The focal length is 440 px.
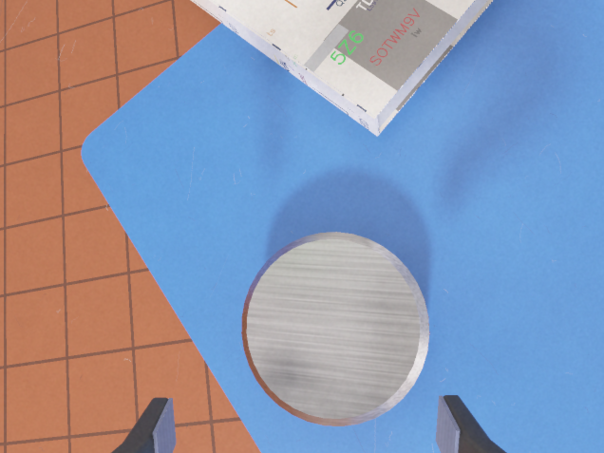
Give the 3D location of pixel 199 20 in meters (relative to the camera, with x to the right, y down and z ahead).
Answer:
(-0.065, -0.131, 0.283)

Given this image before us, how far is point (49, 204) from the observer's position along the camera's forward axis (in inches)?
11.17

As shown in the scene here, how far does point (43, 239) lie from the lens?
0.919ft

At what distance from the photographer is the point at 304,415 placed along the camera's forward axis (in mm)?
192

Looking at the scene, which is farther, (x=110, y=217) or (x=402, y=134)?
(x=110, y=217)

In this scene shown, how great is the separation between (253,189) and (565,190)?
0.526 ft

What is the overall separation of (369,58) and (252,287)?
12.8 centimetres

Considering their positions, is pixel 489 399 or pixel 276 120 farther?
pixel 276 120

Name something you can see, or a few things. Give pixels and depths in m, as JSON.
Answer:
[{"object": "can", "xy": [335, 329], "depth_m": 0.194}]

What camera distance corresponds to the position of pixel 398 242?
0.752 feet

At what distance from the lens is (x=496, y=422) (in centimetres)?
20.5

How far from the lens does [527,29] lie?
0.23m

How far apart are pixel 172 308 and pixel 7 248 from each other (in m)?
0.12

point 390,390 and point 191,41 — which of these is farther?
point 191,41

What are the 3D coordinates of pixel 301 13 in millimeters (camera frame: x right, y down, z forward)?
(0, -114, 238)

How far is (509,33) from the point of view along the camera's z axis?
236 mm

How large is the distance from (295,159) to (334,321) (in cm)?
9.9

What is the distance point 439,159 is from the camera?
0.23m
